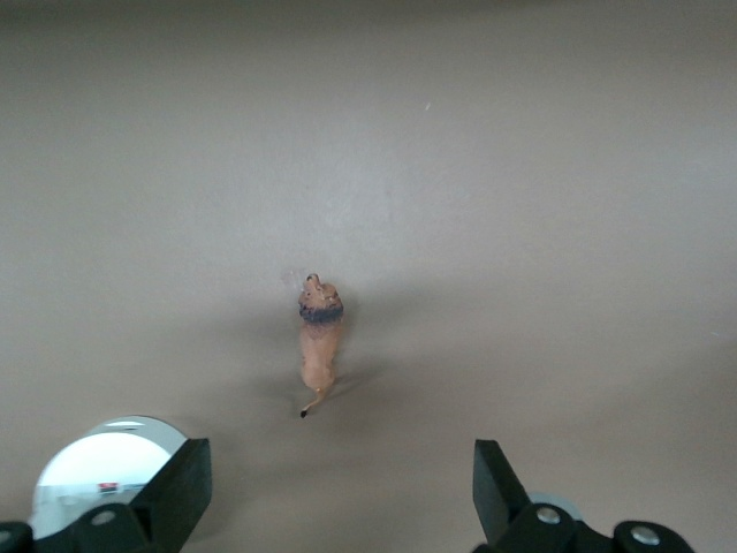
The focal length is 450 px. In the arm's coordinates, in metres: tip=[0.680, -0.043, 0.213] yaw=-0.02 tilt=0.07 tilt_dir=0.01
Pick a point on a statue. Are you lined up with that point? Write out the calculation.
Statue: at (319, 343)
Spot straight below the gripper: (343, 331)
Offset right in the picture ≈ -0.018 m
Offset up in the picture ≈ 0.002 m
Picture right, in the arm's axes = (cos(yaw), sin(yaw)) = (cos(-0.02), sin(-0.02)) = (1.000, -0.020)
Picture up, in the arm's axes = (-sin(yaw), cos(yaw)) = (0.020, 1.000)
Move = offset right * picture right + offset up * picture up = -0.018 * (1.000, -0.020) + 0.002 * (0.020, 1.000) = (-0.018, 0.002) m
Target = tip + move = (0.680, -0.043) + (-0.018, 0.002) = (0.662, -0.041) m
Distance to move = sqrt((-0.018)^2 + 0.002^2) = 0.018 m
Lined up (within 0.02 m)? 0.018 < 0.02, so yes
